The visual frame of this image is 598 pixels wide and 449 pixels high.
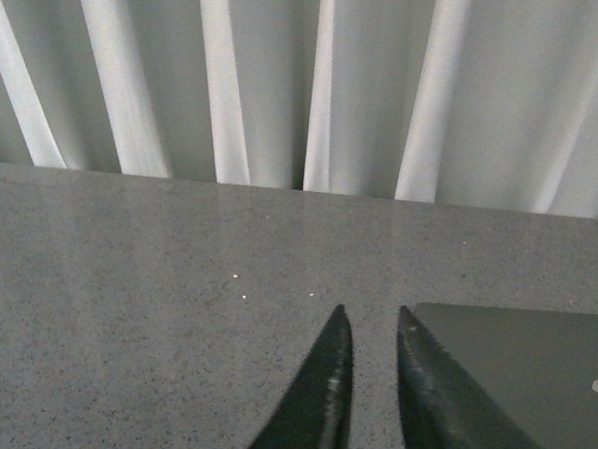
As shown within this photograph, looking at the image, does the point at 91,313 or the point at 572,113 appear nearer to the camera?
the point at 91,313

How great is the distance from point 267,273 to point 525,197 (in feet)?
1.310

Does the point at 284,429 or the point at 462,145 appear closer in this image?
the point at 284,429

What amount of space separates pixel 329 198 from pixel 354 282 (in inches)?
7.18

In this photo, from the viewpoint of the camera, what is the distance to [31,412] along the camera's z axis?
1.227ft

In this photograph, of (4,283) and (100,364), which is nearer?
(100,364)

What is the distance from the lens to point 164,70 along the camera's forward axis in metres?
0.638

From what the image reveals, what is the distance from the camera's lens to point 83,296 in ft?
1.600

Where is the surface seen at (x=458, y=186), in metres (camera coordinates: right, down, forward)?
(0.231, -0.055, 0.671)

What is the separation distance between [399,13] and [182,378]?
47.1 cm

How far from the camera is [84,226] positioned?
1.955 ft

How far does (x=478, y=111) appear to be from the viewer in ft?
1.991

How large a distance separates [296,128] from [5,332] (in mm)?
413

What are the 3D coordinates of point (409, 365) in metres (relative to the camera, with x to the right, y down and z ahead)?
(0.020, 0.025, 0.083)

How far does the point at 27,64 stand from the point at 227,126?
0.271 meters

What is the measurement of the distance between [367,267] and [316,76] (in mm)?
238

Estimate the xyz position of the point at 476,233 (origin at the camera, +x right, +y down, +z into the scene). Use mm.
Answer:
(229, 12, 597)

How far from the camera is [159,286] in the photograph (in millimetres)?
502

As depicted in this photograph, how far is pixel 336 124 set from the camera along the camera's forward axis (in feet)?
1.972

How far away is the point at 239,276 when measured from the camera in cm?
51.7

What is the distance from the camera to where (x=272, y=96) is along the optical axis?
606mm

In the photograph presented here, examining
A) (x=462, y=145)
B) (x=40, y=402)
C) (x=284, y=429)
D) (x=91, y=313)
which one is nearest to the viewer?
(x=284, y=429)

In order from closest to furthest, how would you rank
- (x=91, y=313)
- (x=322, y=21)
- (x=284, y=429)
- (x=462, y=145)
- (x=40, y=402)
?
(x=284, y=429)
(x=40, y=402)
(x=91, y=313)
(x=322, y=21)
(x=462, y=145)
